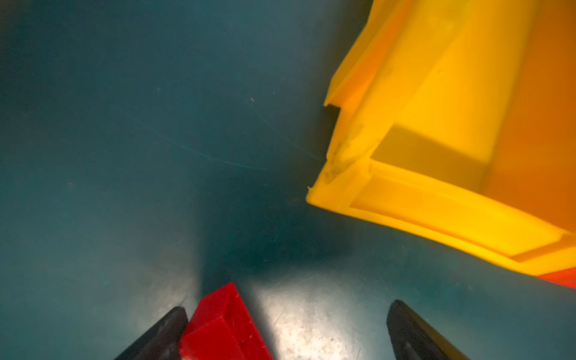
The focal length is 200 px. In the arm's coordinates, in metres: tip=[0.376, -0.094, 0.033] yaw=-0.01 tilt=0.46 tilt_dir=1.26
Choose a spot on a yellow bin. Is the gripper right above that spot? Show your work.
Yellow bin: pixel (451, 156)
Spot straight below the gripper: (280, 280)
Gap right in the picture ≈ 0.105 m
Gap up in the picture ≈ 0.066 m
Picture right, in the arm's axes = (cos(yaw), sin(yaw)) = (cos(-0.01), sin(-0.01)) = (1.000, -0.010)
Picture up, in the arm's axes = (-sin(yaw), cos(yaw)) = (0.010, 1.000)
Move = gap right × picture right + gap up × picture up = 0.105 × (1.000, -0.010) + 0.066 × (0.010, 1.000) = (0.106, 0.065) m
Target = tip + move = (0.376, -0.094) + (0.106, 0.065) = (0.482, -0.029) m
Distance to move = √(0.106² + 0.065²) = 0.124 m
Lined up (within 0.02 m)? 0.124 ≥ 0.02, so no
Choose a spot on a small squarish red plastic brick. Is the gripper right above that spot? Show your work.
Small squarish red plastic brick: pixel (220, 335)
Spot straight below the gripper: (280, 280)
Gap right in the picture ≈ -0.027 m
Gap up in the picture ≈ -0.003 m
Picture right, in the arm's axes = (cos(yaw), sin(yaw)) = (cos(-0.01), sin(-0.01)) = (1.000, -0.010)
Picture up, in the arm's axes = (-sin(yaw), cos(yaw)) = (0.010, 1.000)
Move = gap right × picture right + gap up × picture up = -0.027 × (1.000, -0.010) + (-0.003) × (0.010, 1.000) = (-0.027, -0.003) m
Target = tip + move = (0.376, -0.094) + (-0.027, -0.003) = (0.349, -0.097) m
Distance to move = √((-0.027)² + (-0.003)²) = 0.027 m
Lined up (within 0.02 m)? 0.027 ≥ 0.02, so no
